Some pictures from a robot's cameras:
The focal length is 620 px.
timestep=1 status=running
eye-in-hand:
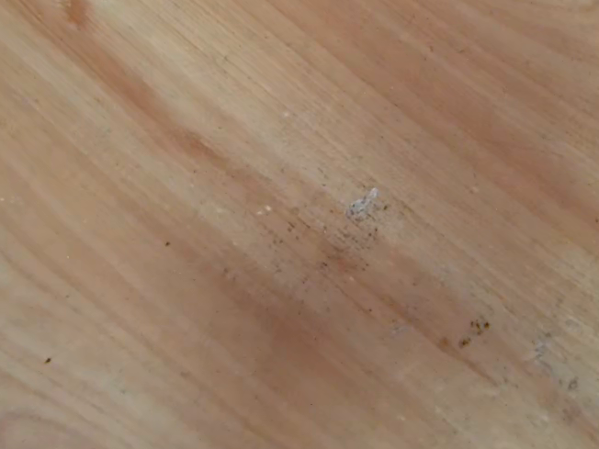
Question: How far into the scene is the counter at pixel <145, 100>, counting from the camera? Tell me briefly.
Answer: About 0.194 m from the camera.

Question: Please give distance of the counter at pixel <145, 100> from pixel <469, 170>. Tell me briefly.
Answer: Around 0.103 m, point to point.

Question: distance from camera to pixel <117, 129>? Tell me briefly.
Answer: Around 0.192 m.

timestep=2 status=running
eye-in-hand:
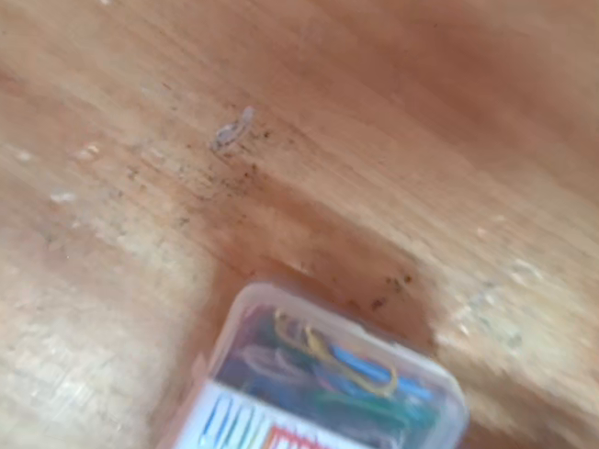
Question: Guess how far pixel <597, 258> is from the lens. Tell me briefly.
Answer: Estimated at 0.142 m.

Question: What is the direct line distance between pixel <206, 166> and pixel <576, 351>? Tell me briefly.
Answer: Close to 0.097 m.

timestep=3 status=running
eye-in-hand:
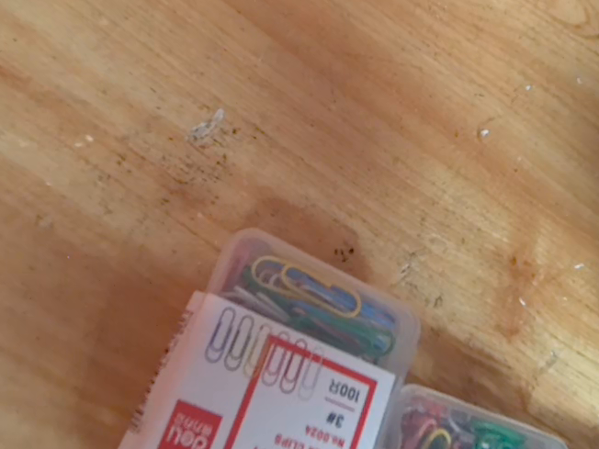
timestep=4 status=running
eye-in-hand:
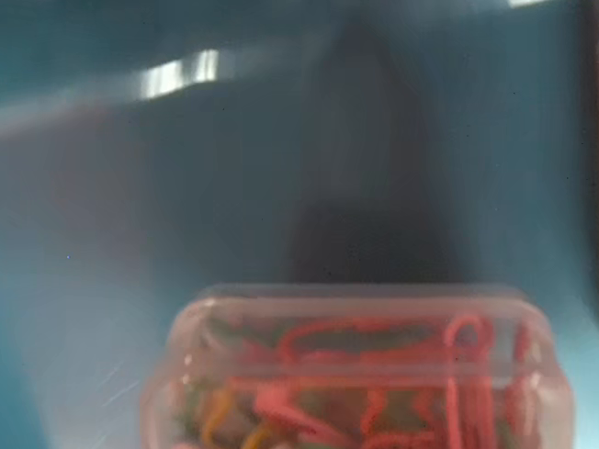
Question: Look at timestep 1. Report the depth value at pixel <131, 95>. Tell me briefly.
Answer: About 0.195 m from the camera.

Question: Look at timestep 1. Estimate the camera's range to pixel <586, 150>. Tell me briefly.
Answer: 0.196 m, roughly.

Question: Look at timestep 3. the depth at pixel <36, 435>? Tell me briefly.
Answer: Around 0.148 m.

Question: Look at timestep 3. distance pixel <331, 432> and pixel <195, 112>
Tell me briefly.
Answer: Around 0.083 m.

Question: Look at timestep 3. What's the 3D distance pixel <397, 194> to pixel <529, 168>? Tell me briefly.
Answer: 0.049 m or so.

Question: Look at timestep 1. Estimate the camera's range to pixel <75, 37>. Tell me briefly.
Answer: Close to 0.198 m.

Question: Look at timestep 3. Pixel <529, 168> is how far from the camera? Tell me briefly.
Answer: It's roughly 0.195 m from the lens.

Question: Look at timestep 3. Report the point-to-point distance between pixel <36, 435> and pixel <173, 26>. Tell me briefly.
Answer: My estimate is 0.098 m.

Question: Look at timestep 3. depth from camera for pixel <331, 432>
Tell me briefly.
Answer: Approximately 0.141 m.

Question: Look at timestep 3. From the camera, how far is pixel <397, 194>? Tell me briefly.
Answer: Around 0.180 m.

